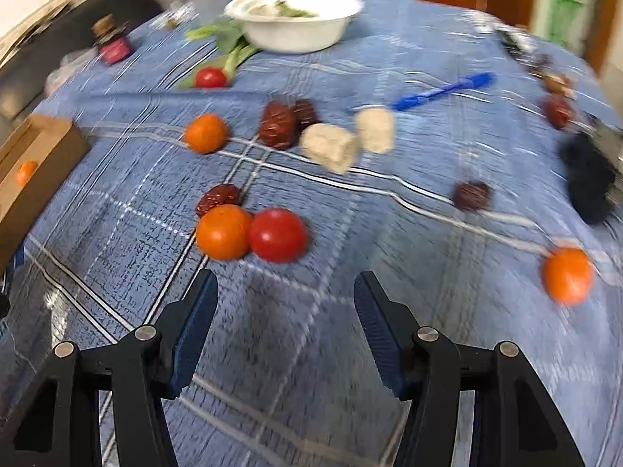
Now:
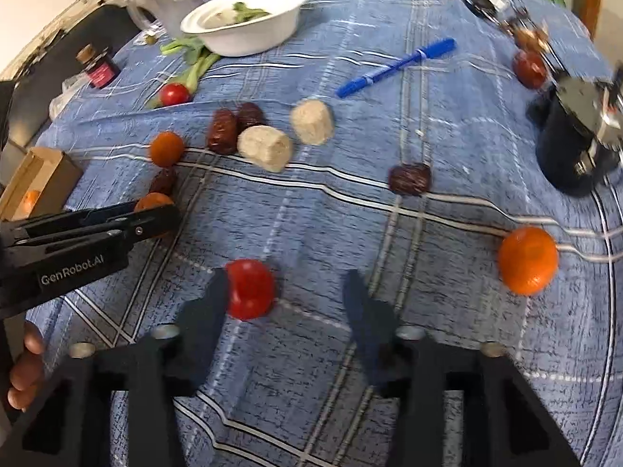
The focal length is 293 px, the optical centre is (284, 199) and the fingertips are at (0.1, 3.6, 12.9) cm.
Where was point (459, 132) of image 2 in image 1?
[504, 159]
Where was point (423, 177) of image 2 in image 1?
[483, 195]
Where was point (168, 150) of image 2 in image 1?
[210, 135]
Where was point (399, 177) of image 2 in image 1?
[465, 192]
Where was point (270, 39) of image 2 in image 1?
[317, 41]
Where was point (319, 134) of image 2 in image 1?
[381, 143]
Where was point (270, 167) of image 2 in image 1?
[336, 168]
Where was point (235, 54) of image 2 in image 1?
[278, 50]
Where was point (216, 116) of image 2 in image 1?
[269, 108]
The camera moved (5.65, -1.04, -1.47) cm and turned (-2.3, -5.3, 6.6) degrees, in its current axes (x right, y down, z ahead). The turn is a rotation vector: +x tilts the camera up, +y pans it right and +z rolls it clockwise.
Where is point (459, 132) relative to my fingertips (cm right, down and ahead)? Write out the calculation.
In image 1: (504, 159)
Lens distortion: too large to triangulate
Depth: about 16.8 cm
Right of the camera: about 11.7 cm
Down from the camera: about -4.5 cm
From the fingertips = (right, down, depth) - fingertips = (11.7, -4.5, 16.8) - (0.1, 3.6, 12.9) = (11.6, -8.1, 3.9) cm
Between the fingers? no
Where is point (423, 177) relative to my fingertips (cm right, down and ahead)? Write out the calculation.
In image 1: (483, 195)
Lens distortion: too large to triangulate
Depth: about 15.0 cm
Right of the camera: about 7.7 cm
Down from the camera: about -1.2 cm
From the fingertips = (right, down, depth) - fingertips = (7.7, -1.2, 15.0) - (0.1, 3.6, 12.9) = (7.6, -4.8, 2.1) cm
Between the fingers? no
